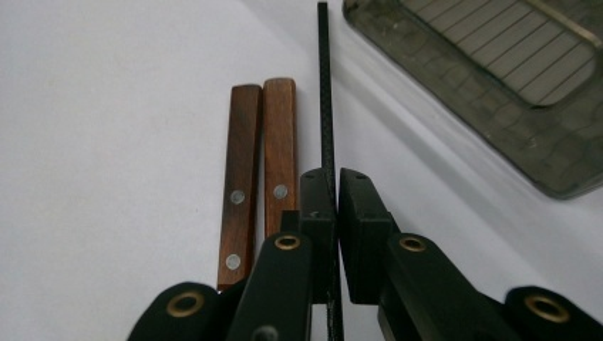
How far does the point at (108, 311) lie from the point of view of this shot, in cm?
12.1 cm.
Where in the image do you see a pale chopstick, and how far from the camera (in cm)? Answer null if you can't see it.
null
Please verify whether the lens is less than 6.4 cm from the point at (592, 206). Write 1 for yes and 0 for no.
0
